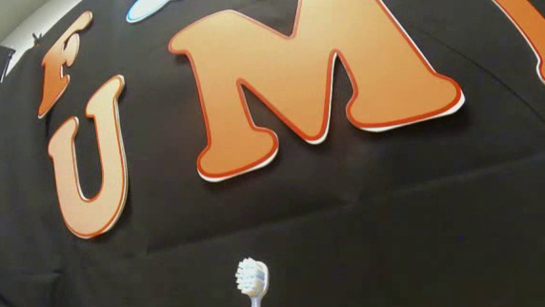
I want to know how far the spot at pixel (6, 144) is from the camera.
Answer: Approximately 64.6 cm.
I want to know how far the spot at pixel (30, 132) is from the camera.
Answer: Approximately 66.4 cm.
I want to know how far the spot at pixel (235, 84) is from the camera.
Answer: Approximately 42.8 cm.
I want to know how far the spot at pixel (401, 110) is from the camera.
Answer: Approximately 34.4 cm.
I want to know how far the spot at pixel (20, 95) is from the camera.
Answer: Approximately 72.6 cm.
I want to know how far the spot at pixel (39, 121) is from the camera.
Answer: Approximately 67.2 cm.
